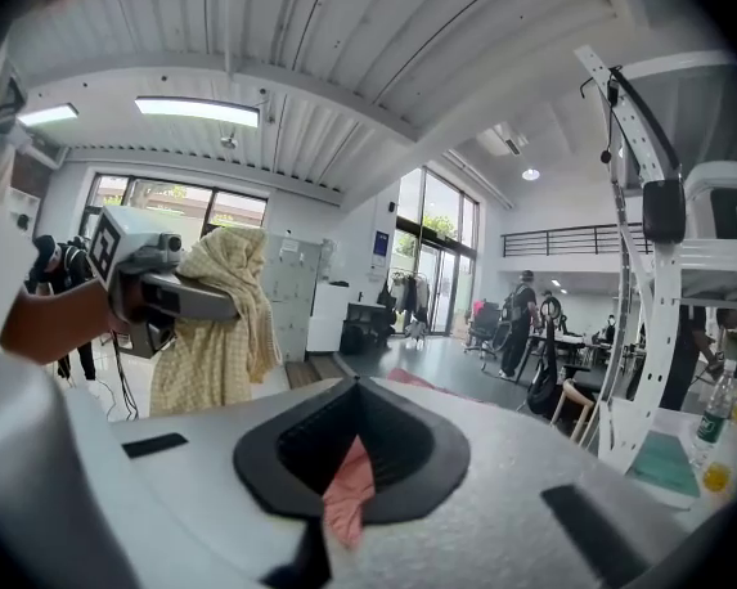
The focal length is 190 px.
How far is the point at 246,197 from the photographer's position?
277.7cm

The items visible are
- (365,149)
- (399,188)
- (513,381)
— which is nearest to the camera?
(365,149)

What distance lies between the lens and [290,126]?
1.58m

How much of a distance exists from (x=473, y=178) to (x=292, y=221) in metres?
5.44

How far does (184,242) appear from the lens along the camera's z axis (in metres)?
2.35

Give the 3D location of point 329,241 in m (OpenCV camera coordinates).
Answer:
(-0.582, -0.809, 2.826)

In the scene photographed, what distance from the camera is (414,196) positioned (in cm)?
447.5

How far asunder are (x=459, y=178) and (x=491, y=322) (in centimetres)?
407.5

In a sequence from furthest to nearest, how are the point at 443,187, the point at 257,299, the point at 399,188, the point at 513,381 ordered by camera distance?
1. the point at 443,187
2. the point at 399,188
3. the point at 513,381
4. the point at 257,299

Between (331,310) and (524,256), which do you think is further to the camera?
(524,256)

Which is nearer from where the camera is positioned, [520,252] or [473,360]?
[473,360]

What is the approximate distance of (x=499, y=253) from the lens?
243.68 inches

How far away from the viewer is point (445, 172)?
4.70m

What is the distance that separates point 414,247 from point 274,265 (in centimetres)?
333.9

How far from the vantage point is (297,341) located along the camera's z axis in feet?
8.96

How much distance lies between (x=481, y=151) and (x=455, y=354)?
18.243ft

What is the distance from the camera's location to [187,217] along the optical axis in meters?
2.32

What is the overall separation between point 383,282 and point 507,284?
5.64m

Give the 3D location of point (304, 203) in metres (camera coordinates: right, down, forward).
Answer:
(-1.092, -1.550, 3.001)

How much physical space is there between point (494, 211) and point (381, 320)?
5907mm

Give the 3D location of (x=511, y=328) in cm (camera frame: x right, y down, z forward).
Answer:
(193.8, 48.1, 231.8)

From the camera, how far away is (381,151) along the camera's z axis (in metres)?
1.94

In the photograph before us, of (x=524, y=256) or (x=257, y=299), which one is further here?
(x=524, y=256)
